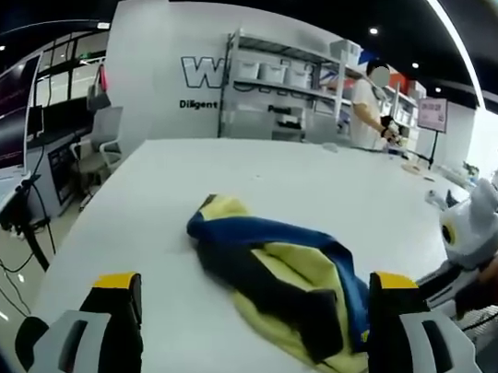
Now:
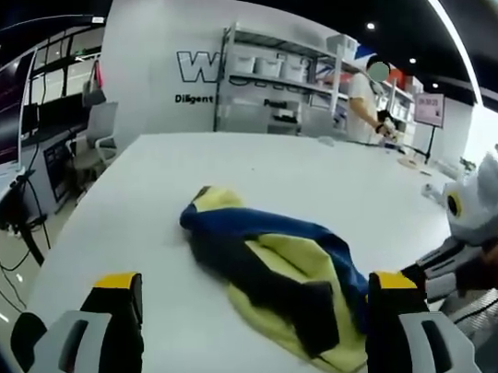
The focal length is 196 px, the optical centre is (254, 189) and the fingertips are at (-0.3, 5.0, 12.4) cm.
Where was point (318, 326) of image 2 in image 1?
[323, 332]
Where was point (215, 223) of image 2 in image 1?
[221, 231]
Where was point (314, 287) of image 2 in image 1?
[319, 295]
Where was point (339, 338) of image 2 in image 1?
[343, 344]
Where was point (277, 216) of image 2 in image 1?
[282, 225]
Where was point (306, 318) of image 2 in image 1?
[311, 325]
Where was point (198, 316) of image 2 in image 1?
[204, 322]
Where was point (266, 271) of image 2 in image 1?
[272, 279]
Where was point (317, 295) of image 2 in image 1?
[322, 302]
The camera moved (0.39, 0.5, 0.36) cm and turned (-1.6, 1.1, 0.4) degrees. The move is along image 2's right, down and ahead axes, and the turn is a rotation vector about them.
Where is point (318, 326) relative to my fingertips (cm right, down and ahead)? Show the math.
In image 1: (323, 332)
Lens distortion: too large to triangulate
Depth by eye ≈ 15.7 cm
Right of the camera ≈ 6.5 cm
Down from the camera ≈ 14.0 cm
Offset = (right, down, depth) − fingertips = (6.5, 14.0, 15.7) − (-0.3, 5.0, 12.4) = (6.8, 9.0, 3.3) cm
Between the fingers? no
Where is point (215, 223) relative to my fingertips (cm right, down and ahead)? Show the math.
In image 1: (221, 231)
Lens distortion: small
Without the rotation = (221, 231) rotated by (1.6, -1.1, -0.4) degrees = (218, 226)
Shift in x = 218 − 215 = 3 px, too small to triangulate
Depth by eye ≈ 28.1 cm
Right of the camera ≈ -5.8 cm
Down from the camera ≈ 5.0 cm
Offset = (right, down, depth) − fingertips = (-5.8, 5.0, 28.1) − (-0.3, 5.0, 12.4) = (-5.5, 0.0, 15.7) cm
Between the fingers? no
